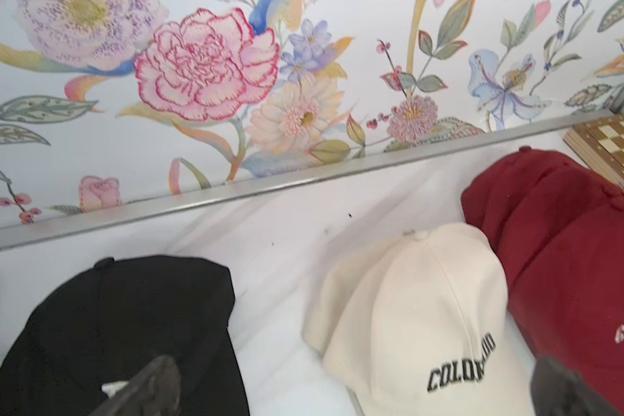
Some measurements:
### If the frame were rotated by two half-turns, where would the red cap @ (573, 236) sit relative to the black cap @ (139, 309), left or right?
Right

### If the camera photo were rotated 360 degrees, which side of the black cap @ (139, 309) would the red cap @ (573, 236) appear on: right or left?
Right

